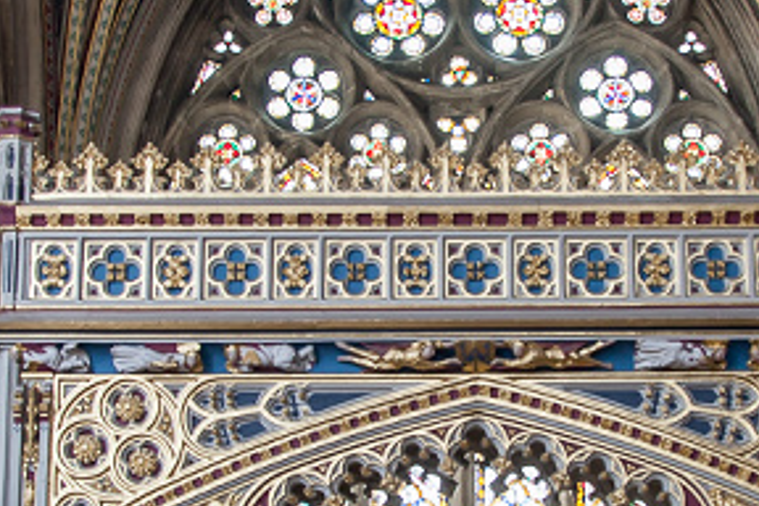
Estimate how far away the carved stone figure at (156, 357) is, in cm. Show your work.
Opposite edges: (112, 358), (201, 357)
Physical size ≈ 34.4 cm
Size in the image = √((201 - 112)² + (358 - 357)²) = 89 px
Focal length ≈ 1830 px
Distance = focal length · physical size / size in the image = 1830 · 34.4 / 89 = 707.3 cm
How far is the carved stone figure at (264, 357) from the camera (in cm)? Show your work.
Opposite edges: (225, 357), (316, 357)
Physical size ≈ 35.4 cm
Size in the image = 316 - 225 = 91 px
Distance = focal length · physical size / size in the image = 1830 · 35.4 / 91 = 711.9 cm
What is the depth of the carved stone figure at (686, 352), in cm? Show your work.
Opposite edges: (635, 353), (726, 354)
Physical size ≈ 35.4 cm
Size in the image = √((726 - 635)² + (354 - 353)²) = 91 px
Distance = focal length · physical size / size in the image = 1830 · 35.4 / 91 = 711.9 cm
